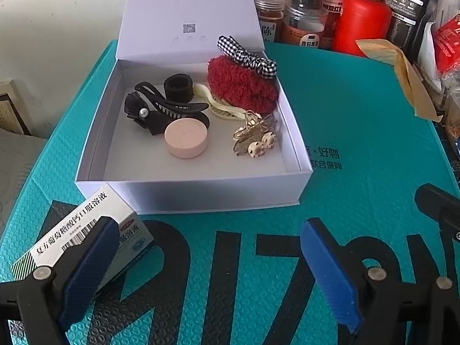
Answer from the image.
> Suppose you tipped the photo onto its side so its top edge faced right. Which of the red fluffy scrunchie or the red bottle located at (362, 23) would sit nearer the right edge?
the red bottle
> Is the red bottle located at (362, 23) closer to the image's left edge than to its right edge?
no
> Turning the photo upside down by flipping it top to bottom, on which side would the white medicine carton located at (74, 232) appear, left or right?
left
> If the photo were rotated 180 degrees, would the red fluffy scrunchie be to the left or right of the red bottle located at (362, 23)?
right
